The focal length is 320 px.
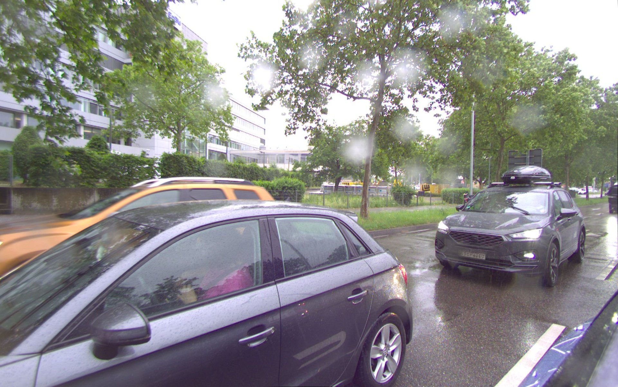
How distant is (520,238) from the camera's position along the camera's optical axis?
195 inches

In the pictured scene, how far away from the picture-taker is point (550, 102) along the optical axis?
64.6 ft

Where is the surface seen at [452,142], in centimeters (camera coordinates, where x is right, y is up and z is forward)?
(1157, 357, 2502)

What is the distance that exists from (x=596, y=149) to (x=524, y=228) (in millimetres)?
42547

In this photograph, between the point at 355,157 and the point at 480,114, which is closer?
the point at 480,114

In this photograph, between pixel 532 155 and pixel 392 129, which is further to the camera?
pixel 532 155

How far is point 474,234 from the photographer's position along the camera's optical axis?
5.37 meters

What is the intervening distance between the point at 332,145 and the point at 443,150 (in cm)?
1208

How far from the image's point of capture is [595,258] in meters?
7.30

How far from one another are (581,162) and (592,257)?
4353 cm

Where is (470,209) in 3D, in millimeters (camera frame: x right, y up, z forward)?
(3421, -386, 6599)

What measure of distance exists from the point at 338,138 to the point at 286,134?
19.5 metres

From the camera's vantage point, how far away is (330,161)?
3402cm

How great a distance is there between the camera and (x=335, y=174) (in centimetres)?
3747

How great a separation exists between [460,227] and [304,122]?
1049cm

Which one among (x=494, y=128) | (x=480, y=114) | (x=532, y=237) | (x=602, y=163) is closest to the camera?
(x=532, y=237)

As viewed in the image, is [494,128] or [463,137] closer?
[463,137]

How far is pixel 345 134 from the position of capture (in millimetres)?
35677

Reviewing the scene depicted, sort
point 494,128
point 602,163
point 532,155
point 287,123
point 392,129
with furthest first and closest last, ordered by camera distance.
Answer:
1. point 602,163
2. point 532,155
3. point 494,128
4. point 392,129
5. point 287,123

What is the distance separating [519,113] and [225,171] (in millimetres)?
20898

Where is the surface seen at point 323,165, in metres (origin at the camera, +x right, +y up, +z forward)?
(2.24, 2.78, 38.08)

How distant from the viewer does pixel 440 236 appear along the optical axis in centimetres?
587

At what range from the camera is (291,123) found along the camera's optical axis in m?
13.7
